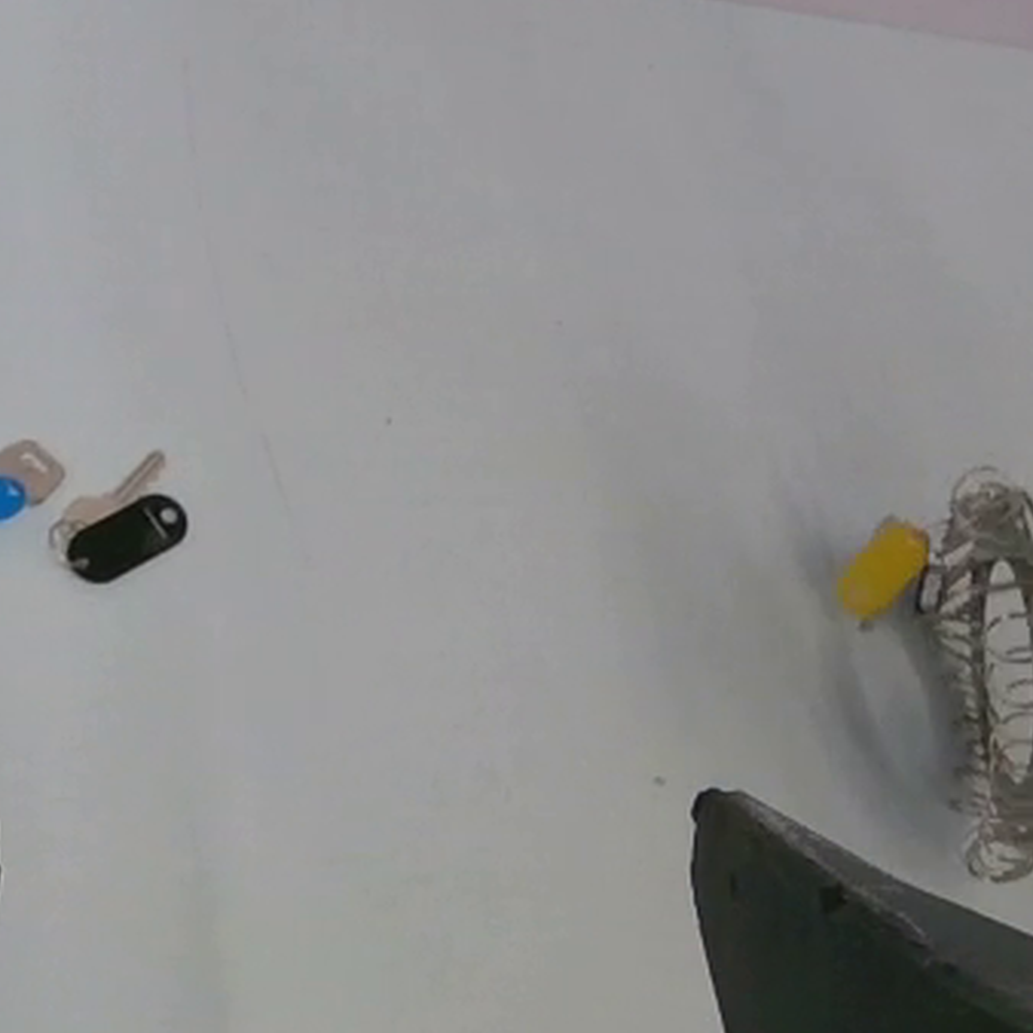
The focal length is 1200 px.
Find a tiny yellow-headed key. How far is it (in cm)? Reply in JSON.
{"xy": [887, 566], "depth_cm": 50.7}
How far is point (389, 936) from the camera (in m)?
0.41
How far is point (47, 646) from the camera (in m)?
0.42
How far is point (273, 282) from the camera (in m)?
0.51
